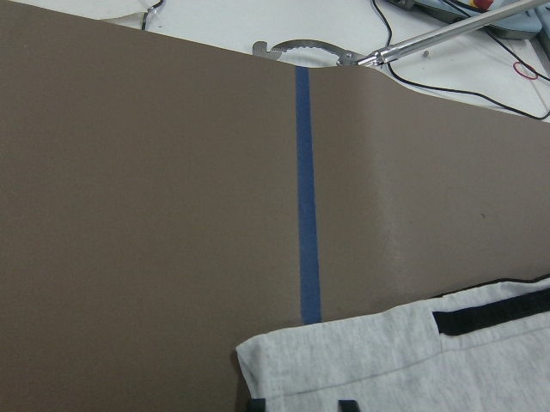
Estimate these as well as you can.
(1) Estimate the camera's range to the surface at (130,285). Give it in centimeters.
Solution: 18.0 centimeters
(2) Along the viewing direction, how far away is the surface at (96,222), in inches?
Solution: 7.6 inches
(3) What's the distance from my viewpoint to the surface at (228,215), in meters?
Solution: 0.214 meters
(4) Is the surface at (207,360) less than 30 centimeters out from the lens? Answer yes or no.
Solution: yes
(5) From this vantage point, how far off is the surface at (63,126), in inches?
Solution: 8.7 inches
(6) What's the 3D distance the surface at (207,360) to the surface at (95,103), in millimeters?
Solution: 163 millimeters
